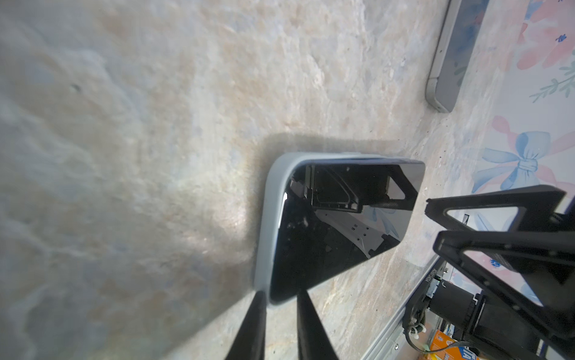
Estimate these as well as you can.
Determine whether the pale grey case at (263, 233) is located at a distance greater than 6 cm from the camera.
yes
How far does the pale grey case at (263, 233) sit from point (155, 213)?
4.4 cm
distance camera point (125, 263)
6.2 cm
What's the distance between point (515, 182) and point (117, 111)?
74.9 cm
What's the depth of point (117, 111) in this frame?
5.4 cm
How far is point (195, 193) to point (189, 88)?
3.3 cm
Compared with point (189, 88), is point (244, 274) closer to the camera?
no
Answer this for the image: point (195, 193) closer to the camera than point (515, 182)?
yes
